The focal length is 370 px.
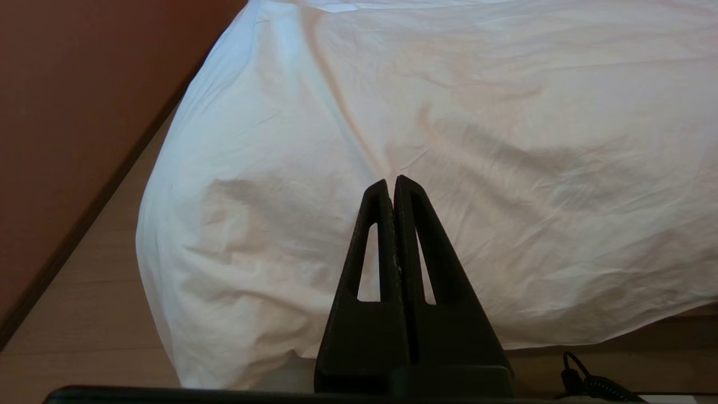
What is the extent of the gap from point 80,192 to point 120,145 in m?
0.269

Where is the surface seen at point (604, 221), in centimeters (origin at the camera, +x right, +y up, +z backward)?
(22.9, -1.3, -34.1)

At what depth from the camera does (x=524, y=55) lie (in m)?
0.425

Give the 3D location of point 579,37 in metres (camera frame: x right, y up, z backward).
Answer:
(0.269, 0.209, -0.447)

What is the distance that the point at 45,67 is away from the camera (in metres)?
1.054

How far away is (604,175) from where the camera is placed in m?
0.336

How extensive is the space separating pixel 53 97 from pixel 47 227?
0.382m

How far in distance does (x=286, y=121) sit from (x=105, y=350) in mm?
840

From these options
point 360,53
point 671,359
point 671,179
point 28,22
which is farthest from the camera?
point 28,22

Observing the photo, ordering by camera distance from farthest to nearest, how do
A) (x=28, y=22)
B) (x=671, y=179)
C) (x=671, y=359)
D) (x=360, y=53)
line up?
(x=28, y=22)
(x=671, y=359)
(x=360, y=53)
(x=671, y=179)

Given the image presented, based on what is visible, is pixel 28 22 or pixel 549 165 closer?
pixel 549 165

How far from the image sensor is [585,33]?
45.4 centimetres

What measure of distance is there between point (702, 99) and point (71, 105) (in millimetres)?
1470

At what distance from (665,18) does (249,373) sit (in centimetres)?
65.3

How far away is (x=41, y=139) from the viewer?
1028mm

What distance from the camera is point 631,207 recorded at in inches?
13.17

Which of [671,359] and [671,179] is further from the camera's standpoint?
[671,359]

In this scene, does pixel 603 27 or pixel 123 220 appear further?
pixel 123 220

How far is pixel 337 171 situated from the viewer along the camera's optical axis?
350mm

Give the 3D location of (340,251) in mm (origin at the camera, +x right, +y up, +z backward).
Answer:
(-19, -42, -359)

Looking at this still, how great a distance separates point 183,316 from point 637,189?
1.469 feet

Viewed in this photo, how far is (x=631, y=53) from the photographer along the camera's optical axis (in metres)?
0.407

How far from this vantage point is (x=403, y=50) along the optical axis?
1.453 feet
